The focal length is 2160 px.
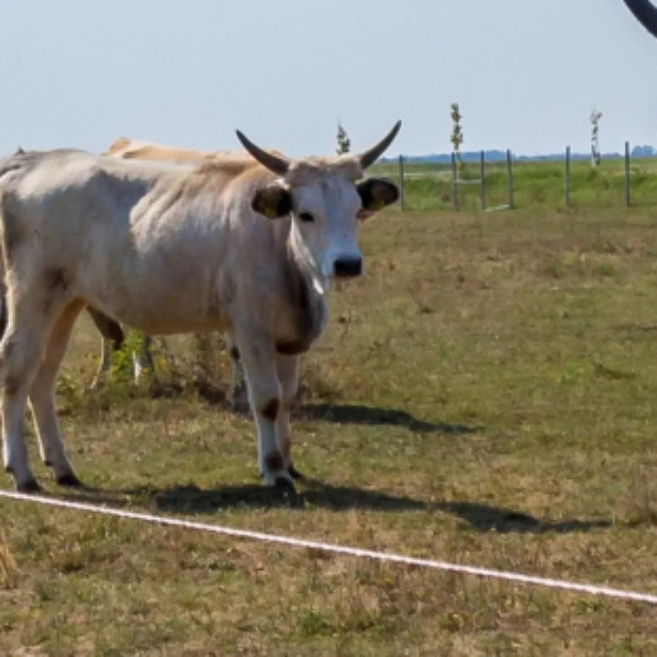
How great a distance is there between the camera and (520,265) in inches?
1120

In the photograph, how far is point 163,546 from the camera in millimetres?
10539

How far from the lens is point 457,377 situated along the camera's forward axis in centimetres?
1771

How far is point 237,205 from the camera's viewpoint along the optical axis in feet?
44.8

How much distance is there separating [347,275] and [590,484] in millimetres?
1892

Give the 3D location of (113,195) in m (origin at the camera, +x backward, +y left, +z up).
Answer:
(-14.14, 1.40, 0.86)

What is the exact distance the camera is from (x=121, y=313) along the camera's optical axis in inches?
550

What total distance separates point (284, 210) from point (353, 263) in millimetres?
677

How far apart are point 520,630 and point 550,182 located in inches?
2222

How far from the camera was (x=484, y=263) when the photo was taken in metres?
29.3

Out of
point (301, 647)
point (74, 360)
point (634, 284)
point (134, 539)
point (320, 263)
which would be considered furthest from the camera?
point (634, 284)

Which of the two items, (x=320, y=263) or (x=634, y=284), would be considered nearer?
(x=320, y=263)

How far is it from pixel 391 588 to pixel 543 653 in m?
1.21

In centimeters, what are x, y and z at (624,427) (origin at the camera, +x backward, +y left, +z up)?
(-1456, -200, -67)

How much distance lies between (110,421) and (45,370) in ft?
6.88

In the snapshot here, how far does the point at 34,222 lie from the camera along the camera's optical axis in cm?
1415

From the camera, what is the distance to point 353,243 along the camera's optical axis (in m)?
12.9

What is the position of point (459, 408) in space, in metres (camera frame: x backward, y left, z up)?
(-15.89, -0.97, -0.59)

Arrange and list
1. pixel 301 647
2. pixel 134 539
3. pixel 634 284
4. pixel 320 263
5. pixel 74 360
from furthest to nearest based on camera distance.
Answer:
1. pixel 634 284
2. pixel 74 360
3. pixel 320 263
4. pixel 134 539
5. pixel 301 647

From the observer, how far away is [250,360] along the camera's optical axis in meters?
13.2

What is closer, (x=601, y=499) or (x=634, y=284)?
(x=601, y=499)

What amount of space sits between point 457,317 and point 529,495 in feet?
34.7

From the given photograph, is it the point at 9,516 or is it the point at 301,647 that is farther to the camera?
the point at 9,516
